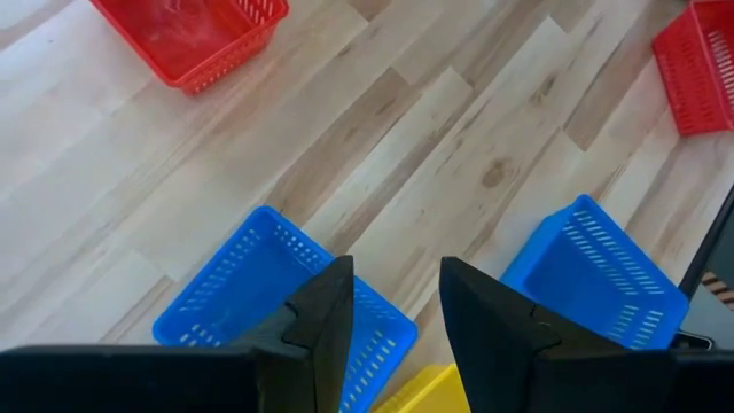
What's the depth of the surface at (462, 55) in this frame? Report lengths in centimetres.
=> 39.3
Seen from the camera, which is farther off, the surface at (677, 48) or the surface at (251, 26)?
=> surface at (677, 48)
Let me know the depth of the surface at (716, 303). Report lengths in centimetres.
=> 43.3
From the camera, how far is the surface at (276, 142)? Report lengths in centimetres.
=> 33.5
Say the depth of the surface at (685, 335). Report lengths in centimetres.
=> 41.5
How far away does the surface at (524, 339) sit from the point where this was shot? Report lengths in centimetres.
=> 6.2
